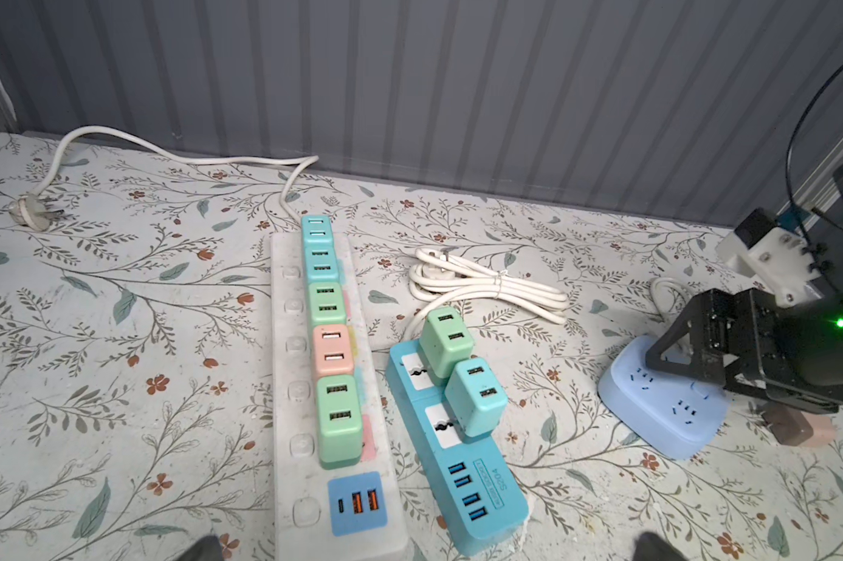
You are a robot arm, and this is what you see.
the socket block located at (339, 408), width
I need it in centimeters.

About 2.6 centimeters.

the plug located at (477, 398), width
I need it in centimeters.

About 3.9 centimeters.

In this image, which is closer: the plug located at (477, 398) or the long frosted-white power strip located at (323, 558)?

The long frosted-white power strip.

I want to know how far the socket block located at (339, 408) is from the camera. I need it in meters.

About 0.251 meters.

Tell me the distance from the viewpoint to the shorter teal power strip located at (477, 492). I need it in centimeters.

About 28.0 centimeters.

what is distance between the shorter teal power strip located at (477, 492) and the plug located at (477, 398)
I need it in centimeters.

About 6.1 centimeters.

